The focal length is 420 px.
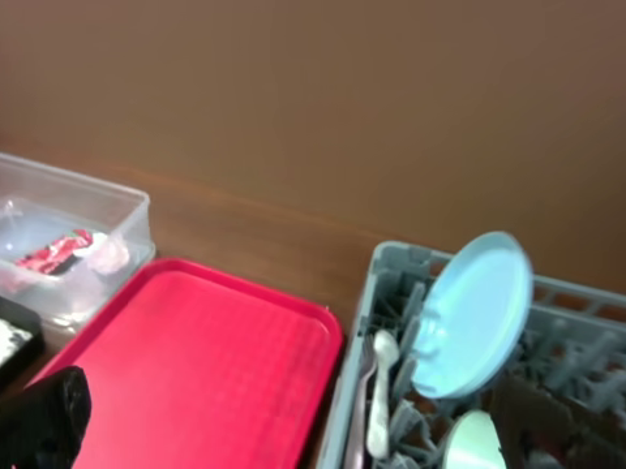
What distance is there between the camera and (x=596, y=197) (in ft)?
1.904

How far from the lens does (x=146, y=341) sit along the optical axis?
51.4 centimetres

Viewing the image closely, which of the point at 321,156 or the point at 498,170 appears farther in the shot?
the point at 321,156

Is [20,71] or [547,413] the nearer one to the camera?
[547,413]

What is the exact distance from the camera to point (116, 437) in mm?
424

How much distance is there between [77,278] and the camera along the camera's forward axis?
18.55 inches

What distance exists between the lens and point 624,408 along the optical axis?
1.581 ft

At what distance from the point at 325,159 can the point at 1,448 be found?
0.627 m

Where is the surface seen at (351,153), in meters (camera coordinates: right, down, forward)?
(0.058, -0.124, 0.648)

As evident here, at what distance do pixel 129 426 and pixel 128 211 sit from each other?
303mm

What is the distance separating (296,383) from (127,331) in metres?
0.225

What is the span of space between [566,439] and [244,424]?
428 mm

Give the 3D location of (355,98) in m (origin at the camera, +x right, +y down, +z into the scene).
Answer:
(0.059, -0.191, 0.596)

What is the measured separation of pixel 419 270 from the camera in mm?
561

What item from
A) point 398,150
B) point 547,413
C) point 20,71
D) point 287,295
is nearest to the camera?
point 547,413

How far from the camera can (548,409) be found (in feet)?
0.256

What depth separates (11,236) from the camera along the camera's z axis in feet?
2.054

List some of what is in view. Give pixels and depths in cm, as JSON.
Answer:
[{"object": "white spoon", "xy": [378, 378], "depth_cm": 46.6}]
